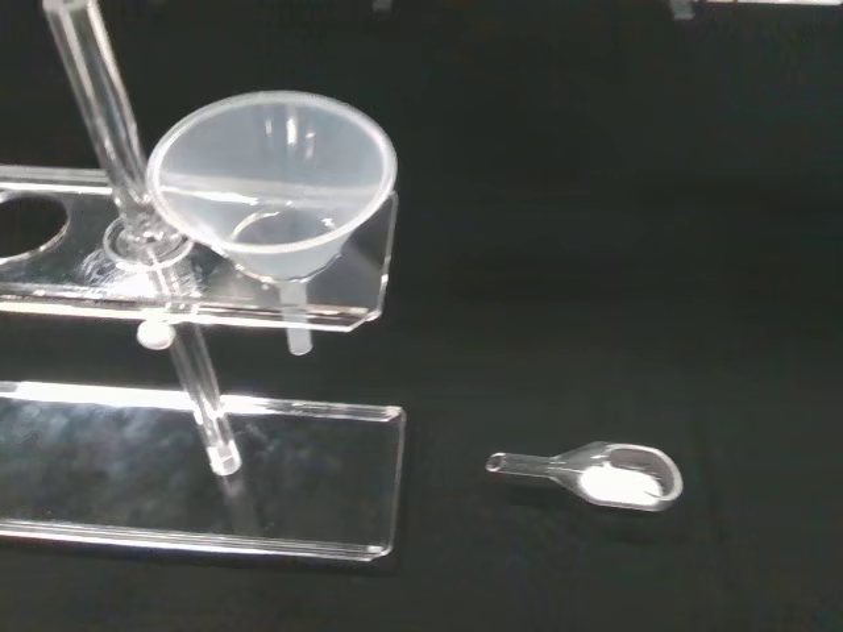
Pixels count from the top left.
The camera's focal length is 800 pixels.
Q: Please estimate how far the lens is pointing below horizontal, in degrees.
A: 48 deg
